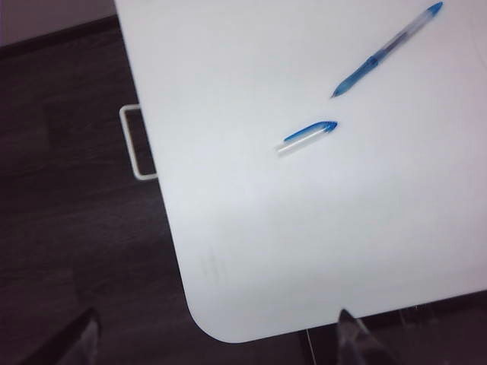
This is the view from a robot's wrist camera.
<question>lateral/vertical alignment correction for the pen at (420, 22)</question>
<answer>Needs 17.2 cm right and 5.3 cm up to point at the pen at (420, 22).</answer>
<question>remaining end effector advance to the pen at (420, 22)?</question>
<answer>The pen at (420, 22): 30.9 cm.</answer>
